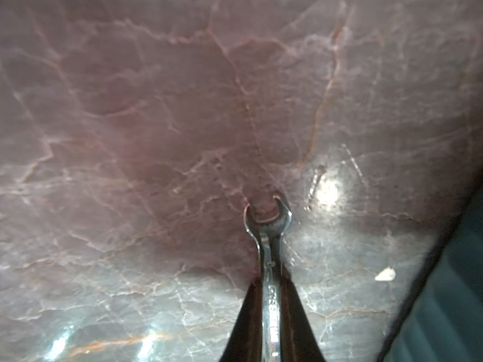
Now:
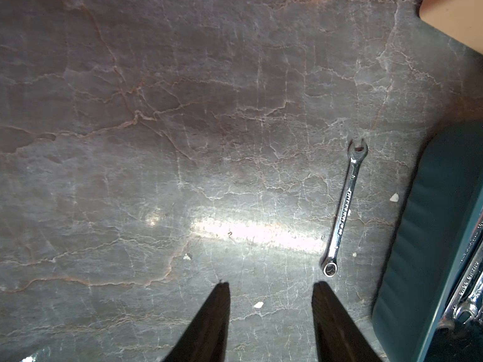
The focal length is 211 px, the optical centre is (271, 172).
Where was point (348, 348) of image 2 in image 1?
on the gripper
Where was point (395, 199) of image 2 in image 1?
[387, 276]
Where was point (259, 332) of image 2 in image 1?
out of view
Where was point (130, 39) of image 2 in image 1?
out of view
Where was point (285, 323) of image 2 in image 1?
out of view
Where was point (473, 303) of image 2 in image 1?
out of view
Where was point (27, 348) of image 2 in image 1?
out of view
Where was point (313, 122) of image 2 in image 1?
[142, 173]
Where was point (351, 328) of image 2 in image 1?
on the gripper
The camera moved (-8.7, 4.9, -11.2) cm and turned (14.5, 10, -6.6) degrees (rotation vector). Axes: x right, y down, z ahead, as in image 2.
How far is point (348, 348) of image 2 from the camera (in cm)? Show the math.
Match in image 1: it moves with the camera, so can't triangulate
Depth ~ 6.0 cm
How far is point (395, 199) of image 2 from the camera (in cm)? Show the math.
Match in image 1: (387, 276)
Lens distortion: small, but non-square pixels can throw off triangulation
Depth ~ 20.0 cm
